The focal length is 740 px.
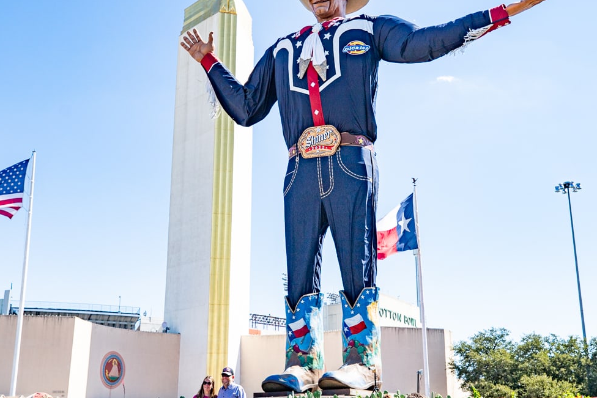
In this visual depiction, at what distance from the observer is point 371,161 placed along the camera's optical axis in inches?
431

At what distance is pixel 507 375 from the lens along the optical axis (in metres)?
27.0

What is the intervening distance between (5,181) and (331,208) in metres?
9.38

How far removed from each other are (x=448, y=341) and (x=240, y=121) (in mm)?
12248

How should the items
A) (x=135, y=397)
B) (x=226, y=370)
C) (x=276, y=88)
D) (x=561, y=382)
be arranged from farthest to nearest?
(x=561, y=382) > (x=135, y=397) > (x=276, y=88) > (x=226, y=370)

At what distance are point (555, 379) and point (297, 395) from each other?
66.1 feet

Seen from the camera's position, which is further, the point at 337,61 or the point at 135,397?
the point at 135,397

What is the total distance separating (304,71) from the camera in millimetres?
11162

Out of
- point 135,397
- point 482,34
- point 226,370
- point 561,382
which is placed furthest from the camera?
point 561,382

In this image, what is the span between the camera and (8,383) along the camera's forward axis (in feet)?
60.6

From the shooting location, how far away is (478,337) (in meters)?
28.5

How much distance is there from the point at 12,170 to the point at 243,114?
7.47 metres

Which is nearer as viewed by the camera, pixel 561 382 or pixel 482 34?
pixel 482 34

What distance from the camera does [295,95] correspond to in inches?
442

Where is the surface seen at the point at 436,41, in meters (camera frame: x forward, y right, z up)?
(10.37, 1.95, 2.23)

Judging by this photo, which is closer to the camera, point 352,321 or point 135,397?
point 352,321

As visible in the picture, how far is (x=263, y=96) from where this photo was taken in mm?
12090

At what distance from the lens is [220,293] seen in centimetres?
2030

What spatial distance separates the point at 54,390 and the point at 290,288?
10087 mm

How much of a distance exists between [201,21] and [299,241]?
1294 cm

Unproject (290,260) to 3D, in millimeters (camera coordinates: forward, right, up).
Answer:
(11242, -113, -923)

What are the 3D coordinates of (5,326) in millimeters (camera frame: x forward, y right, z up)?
(18865, -7311, -3190)

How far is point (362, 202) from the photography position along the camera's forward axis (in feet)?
35.2
